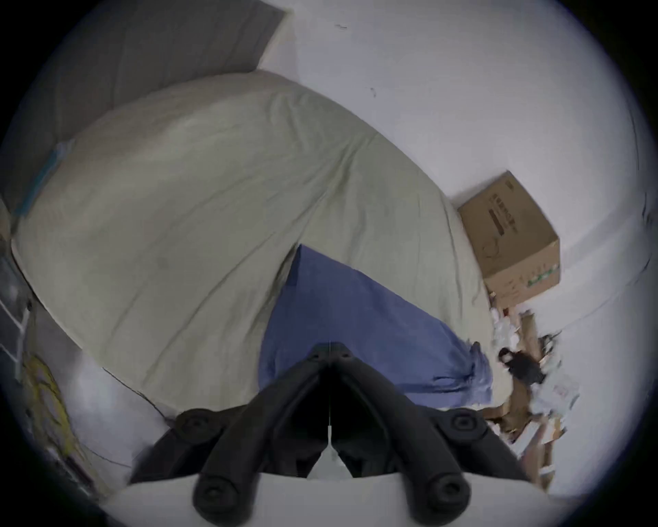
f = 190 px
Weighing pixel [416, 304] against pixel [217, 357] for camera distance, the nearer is pixel [217, 357].
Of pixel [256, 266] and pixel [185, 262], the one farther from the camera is pixel [256, 266].
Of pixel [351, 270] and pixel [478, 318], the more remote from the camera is pixel [478, 318].
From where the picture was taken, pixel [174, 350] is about 4.9 inches away.
